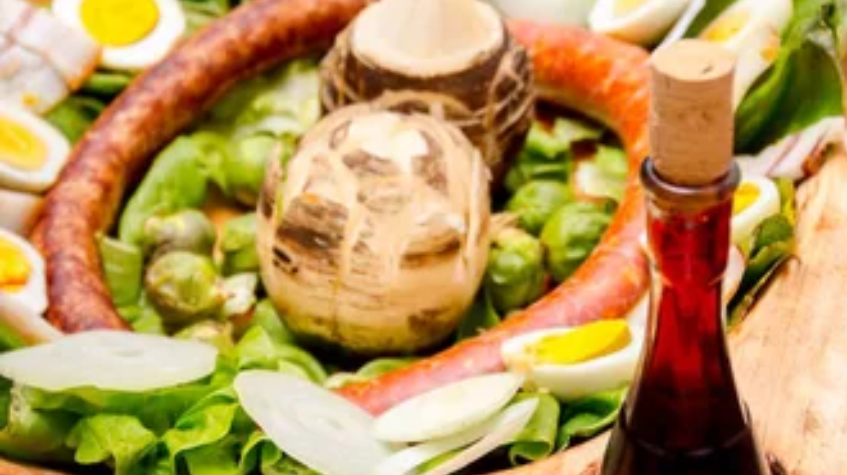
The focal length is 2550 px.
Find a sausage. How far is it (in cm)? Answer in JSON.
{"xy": [301, 37], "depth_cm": 122.0}
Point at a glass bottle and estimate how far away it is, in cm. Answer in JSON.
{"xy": [686, 376], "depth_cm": 87.3}
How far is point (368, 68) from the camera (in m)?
1.140
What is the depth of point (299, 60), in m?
1.250
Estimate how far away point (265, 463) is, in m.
0.975
